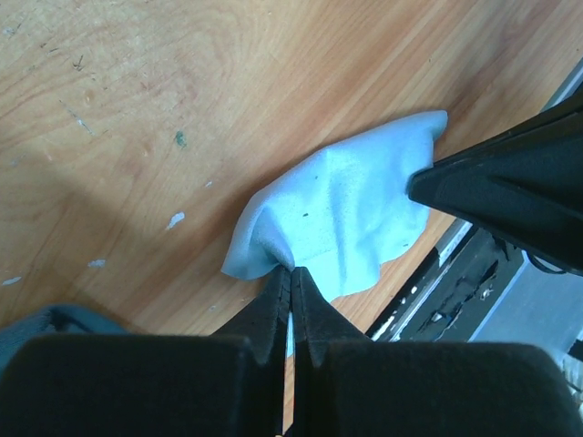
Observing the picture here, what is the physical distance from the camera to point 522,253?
1.054ft

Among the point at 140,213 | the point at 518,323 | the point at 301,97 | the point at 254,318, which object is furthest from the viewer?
the point at 518,323

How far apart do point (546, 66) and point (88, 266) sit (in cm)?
26.9

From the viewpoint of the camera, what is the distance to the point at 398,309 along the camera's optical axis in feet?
0.774

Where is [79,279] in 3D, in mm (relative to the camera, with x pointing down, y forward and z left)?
(18, 114, 62)

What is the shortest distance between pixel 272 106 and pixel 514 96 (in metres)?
0.169

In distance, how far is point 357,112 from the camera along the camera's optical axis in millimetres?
157

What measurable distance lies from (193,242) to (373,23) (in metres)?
0.104

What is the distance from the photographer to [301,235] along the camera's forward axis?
153mm

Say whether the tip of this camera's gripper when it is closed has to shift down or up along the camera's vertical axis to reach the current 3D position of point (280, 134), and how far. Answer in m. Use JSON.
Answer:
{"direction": "up", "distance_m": 0.050}

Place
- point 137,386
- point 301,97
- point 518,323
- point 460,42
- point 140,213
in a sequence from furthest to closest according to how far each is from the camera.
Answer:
point 518,323 > point 460,42 > point 301,97 > point 140,213 > point 137,386

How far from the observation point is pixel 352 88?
0.151 m

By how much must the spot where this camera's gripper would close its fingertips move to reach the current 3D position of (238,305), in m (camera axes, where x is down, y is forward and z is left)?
(0.014, 0.006, 0.021)

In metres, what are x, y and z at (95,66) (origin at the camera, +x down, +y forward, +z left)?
(-0.038, 0.098, 0.049)

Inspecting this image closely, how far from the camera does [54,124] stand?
9.7 cm

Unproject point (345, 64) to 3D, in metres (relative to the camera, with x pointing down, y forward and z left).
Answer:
(-0.057, 0.145, -0.020)

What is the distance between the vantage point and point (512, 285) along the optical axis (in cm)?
33.4

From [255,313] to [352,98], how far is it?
0.096 metres

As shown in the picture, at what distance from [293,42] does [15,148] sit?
86mm

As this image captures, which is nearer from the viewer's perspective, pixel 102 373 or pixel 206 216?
pixel 102 373

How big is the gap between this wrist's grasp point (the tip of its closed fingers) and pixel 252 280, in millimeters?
18

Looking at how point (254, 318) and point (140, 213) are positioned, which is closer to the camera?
point (254, 318)

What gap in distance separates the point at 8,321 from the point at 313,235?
0.337 feet

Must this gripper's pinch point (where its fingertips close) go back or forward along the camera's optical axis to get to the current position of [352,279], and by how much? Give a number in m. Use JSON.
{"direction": "forward", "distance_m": 0.033}

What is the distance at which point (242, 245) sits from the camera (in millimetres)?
137

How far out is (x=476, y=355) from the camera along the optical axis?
3.3 centimetres

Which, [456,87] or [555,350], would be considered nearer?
[456,87]
